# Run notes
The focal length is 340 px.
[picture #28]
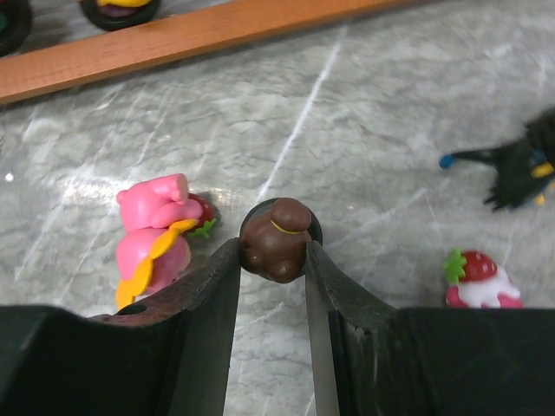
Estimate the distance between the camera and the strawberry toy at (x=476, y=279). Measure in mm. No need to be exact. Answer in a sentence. From the lens, the strawberry toy at (x=476, y=279) is about 164 millimetres away.
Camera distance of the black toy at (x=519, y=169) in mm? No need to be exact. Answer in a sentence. The distance between the lens and the black toy at (x=519, y=169) is 162 millimetres.
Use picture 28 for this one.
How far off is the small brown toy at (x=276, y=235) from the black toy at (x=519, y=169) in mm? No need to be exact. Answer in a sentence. The small brown toy at (x=276, y=235) lies at a distance from the black toy at (x=519, y=169) of about 123 millimetres.
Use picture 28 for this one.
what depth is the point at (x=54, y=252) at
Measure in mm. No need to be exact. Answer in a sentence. Relative to the camera, the point at (x=54, y=252) sits at a depth of 196 millimetres.
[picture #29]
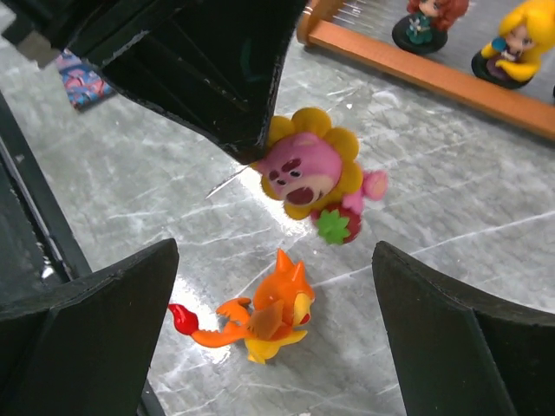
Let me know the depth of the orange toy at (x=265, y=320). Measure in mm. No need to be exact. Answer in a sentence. Measured from the camera, the orange toy at (x=265, y=320) is 185 millimetres away.
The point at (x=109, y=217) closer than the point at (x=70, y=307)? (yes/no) no
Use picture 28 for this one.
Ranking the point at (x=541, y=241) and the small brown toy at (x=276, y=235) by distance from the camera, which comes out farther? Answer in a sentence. When the point at (x=541, y=241) and the small brown toy at (x=276, y=235) are compared by camera distance, the farther is the point at (x=541, y=241).
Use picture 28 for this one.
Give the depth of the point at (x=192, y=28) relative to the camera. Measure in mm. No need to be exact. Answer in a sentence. The estimated depth of the point at (x=192, y=28) from the camera is 183 millimetres.
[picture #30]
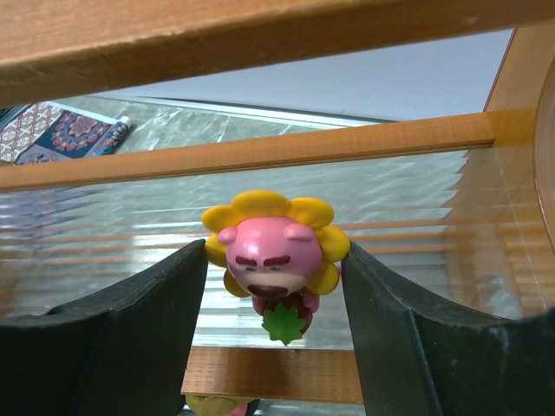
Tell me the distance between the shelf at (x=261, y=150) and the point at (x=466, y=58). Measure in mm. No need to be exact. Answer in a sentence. A straight line from the shelf at (x=261, y=150) to the point at (x=466, y=58) would be 293 millimetres long.
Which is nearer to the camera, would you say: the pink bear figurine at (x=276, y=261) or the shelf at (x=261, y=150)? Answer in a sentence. Comparing the pink bear figurine at (x=276, y=261) with the shelf at (x=261, y=150), the nearer to the camera is the pink bear figurine.
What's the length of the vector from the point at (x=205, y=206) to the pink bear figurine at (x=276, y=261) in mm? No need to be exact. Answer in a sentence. As the crow flies, the point at (x=205, y=206) to the pink bear figurine at (x=276, y=261) is 292 millimetres.
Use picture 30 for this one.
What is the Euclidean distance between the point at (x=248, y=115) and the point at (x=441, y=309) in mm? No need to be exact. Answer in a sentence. distance from the point at (x=248, y=115) to the point at (x=441, y=309) is roughly 428 millimetres
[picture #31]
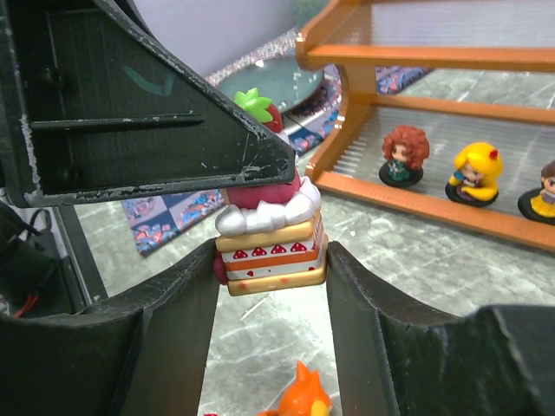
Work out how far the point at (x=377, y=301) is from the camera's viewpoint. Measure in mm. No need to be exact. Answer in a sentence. From where the picture was taken, the point at (x=377, y=301) is about 81 millimetres away.
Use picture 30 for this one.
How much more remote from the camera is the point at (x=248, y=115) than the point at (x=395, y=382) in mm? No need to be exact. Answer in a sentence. Taking the point at (x=395, y=382) as the reference, the point at (x=248, y=115) is farther away by 393 millimetres.
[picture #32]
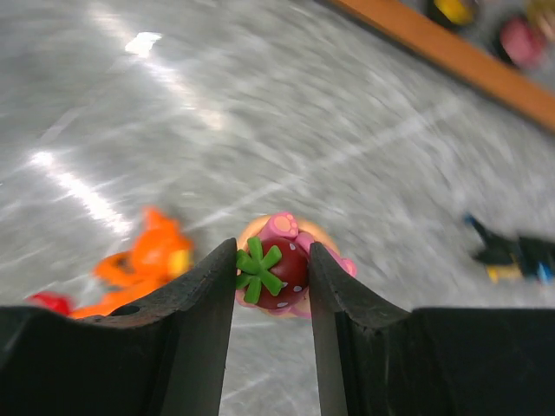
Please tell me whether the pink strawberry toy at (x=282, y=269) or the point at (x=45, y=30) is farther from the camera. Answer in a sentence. Of the pair the pink strawberry toy at (x=282, y=269) and the point at (x=45, y=30), the one farther out is the point at (x=45, y=30).
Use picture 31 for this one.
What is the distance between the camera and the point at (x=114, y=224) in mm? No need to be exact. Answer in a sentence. The range from the camera to the point at (x=114, y=224) is 490 millimetres.
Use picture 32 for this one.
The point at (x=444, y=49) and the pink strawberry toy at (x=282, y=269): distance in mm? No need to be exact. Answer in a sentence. The direct distance between the point at (x=444, y=49) and the pink strawberry toy at (x=282, y=269) works out to 212 millimetres.
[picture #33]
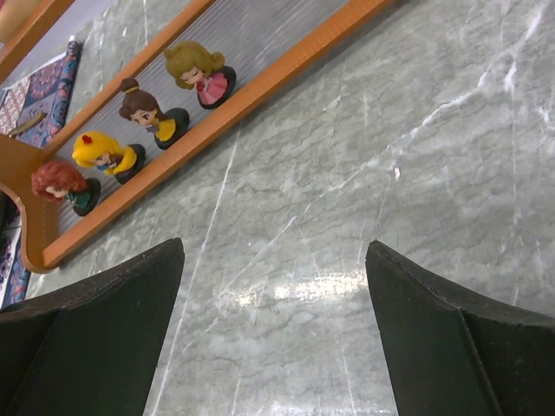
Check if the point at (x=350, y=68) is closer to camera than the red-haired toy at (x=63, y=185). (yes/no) yes
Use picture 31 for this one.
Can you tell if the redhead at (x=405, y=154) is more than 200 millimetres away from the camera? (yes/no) yes
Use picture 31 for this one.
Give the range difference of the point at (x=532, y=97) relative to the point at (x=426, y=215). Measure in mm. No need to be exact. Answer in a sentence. The range offset of the point at (x=532, y=97) beyond the point at (x=426, y=215) is 96 millimetres.
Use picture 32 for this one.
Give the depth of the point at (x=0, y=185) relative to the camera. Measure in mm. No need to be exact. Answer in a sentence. Looking through the camera, the point at (x=0, y=185) is about 222 millimetres away.
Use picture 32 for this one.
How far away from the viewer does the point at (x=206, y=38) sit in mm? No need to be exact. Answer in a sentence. The point at (x=206, y=38) appears at a camera distance of 241 millimetres.
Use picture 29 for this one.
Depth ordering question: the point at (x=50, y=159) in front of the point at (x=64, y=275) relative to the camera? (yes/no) no
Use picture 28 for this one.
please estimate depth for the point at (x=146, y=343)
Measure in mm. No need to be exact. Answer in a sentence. Along the camera's viewing axis, the point at (x=146, y=343) is 49 millimetres out.
